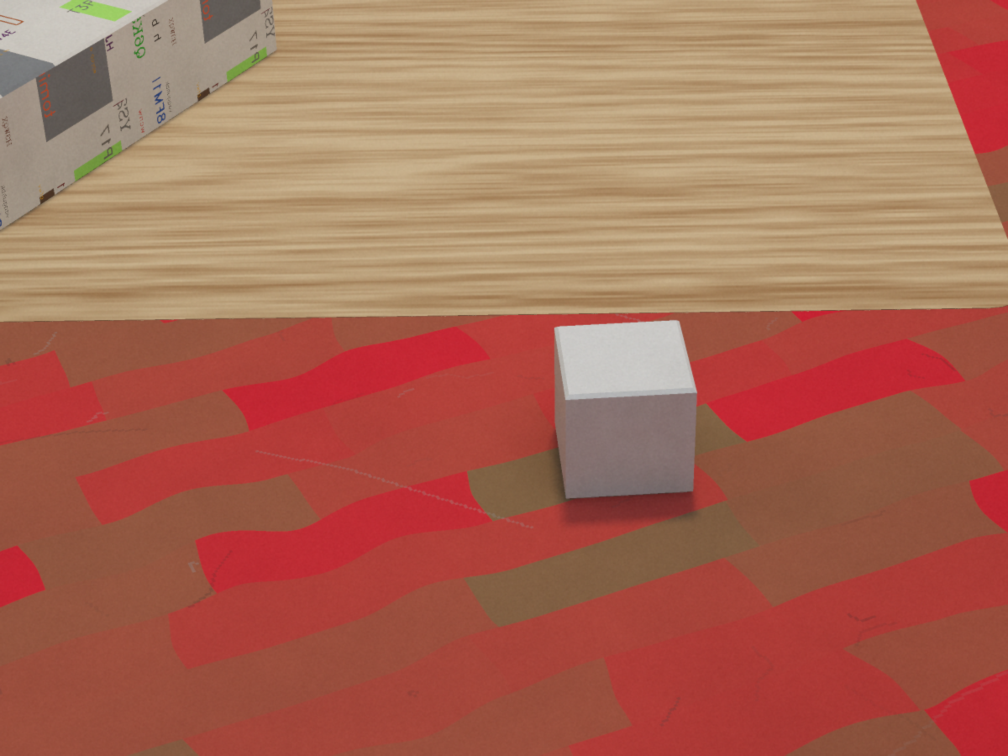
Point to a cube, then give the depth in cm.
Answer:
(624, 409), 43.5 cm

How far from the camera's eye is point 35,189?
0.557 meters

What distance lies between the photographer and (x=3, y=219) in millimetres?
549

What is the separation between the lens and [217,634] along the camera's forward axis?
414 mm

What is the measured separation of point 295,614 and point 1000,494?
156mm

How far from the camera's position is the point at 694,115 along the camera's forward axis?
0.597 metres

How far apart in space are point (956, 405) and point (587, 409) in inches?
3.80

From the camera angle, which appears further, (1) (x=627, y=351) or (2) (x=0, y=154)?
(2) (x=0, y=154)

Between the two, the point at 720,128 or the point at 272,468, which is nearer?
the point at 272,468

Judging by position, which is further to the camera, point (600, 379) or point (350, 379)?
point (350, 379)

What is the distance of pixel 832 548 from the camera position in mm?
433

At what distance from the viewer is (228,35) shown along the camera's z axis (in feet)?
2.015

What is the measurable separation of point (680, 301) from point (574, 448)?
0.087m

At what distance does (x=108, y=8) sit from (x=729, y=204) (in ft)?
0.606

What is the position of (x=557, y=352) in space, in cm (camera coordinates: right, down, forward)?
(1.2, -0.6, 45.0)

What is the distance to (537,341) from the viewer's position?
50.1 centimetres

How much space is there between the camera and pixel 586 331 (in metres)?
0.453

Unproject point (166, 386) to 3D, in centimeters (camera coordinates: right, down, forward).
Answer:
(-8.1, 0.2, 48.8)
